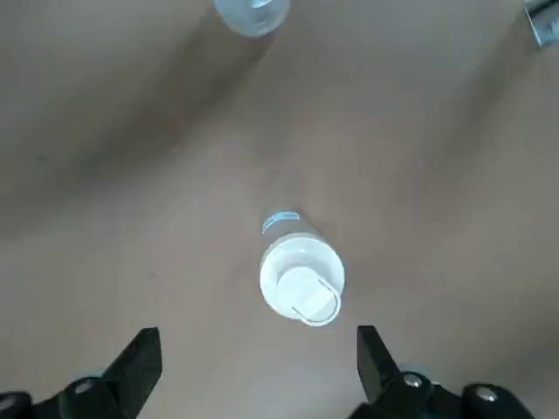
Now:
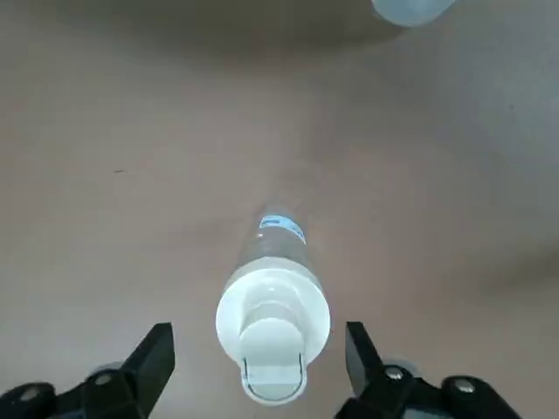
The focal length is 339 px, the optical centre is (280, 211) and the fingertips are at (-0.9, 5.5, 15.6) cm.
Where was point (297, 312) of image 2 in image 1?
[310, 261]
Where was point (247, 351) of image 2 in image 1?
[291, 300]
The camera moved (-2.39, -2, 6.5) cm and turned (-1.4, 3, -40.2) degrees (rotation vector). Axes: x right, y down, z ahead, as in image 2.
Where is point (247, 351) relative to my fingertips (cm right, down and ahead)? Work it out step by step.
In image 1: (291, 300)
Lens distortion: small
With the camera's turn undone = (291, 300) rotated by (1.4, -3, 40.2) degrees = (217, 272)
Shift in y = 272 - 351 = -79 px
Pixels from centre = 272 - 211 = 61 px
Depth = (focal length * move down - pixels from centre * move ahead) / shift = (339 * (-2) - 61 * 6.5) / (-79) = (-678 - 396.5) / (-79) = -1074.5 / (-79) = 13.6 cm
Right of the camera = (x - centre x) * depth / focal length = (247 - 280) * 13.6 / 339 = -1.3 cm
Down from the camera = (y - centre y) * depth / focal length = (351 - 211) * 13.6 / 339 = 5.6 cm
Offset = (right, down, depth) - fingertips = (-1.3, 5.6, 13.6) - (-0.9, 5.5, 15.6) = (-0.4, 0.1, -2.0) cm
Would the fingertips close on that exact spot? yes
